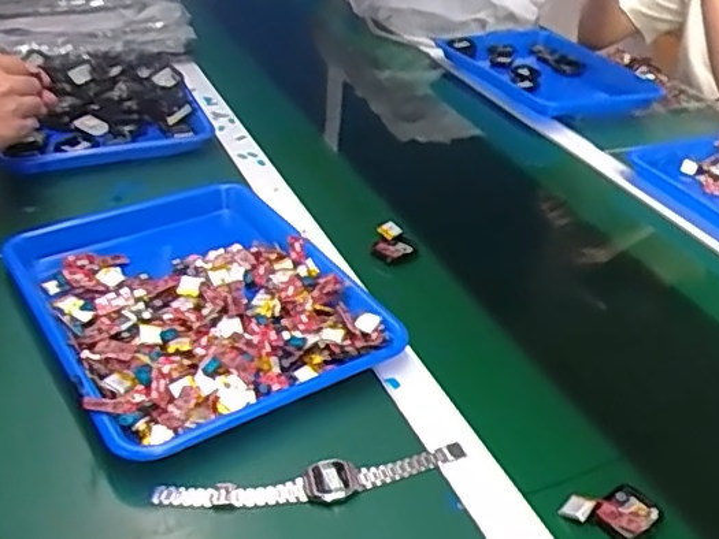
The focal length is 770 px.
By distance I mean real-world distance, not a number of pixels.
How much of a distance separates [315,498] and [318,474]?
0.019 meters

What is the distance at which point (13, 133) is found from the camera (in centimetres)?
74.6

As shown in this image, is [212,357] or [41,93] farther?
[41,93]

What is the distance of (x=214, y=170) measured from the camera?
0.927 meters

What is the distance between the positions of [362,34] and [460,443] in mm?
1059

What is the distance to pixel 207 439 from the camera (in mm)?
553

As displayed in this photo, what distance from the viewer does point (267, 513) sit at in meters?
0.518

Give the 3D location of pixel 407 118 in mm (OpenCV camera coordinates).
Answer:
(90, -284, 1441)

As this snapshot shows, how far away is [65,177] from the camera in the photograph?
2.869 feet

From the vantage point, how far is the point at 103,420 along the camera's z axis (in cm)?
54.7

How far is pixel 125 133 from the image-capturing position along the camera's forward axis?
954 millimetres

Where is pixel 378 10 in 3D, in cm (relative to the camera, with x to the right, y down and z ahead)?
(3.4, -45.0, 133.3)

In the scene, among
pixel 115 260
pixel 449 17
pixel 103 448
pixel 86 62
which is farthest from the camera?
pixel 449 17

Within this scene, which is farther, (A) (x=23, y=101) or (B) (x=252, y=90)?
(B) (x=252, y=90)

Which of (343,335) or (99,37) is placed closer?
(343,335)

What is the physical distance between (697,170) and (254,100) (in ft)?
3.069

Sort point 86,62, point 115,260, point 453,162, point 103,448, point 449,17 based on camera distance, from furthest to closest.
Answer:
point 453,162
point 449,17
point 86,62
point 115,260
point 103,448

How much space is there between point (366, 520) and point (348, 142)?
4.411 feet

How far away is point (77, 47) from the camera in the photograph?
1.073 meters

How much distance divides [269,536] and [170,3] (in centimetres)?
89.0

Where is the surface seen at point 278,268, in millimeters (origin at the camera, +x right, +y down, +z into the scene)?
(-75, -1, 719)

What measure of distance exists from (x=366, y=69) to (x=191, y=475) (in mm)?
1020

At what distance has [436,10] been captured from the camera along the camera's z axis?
1353 millimetres
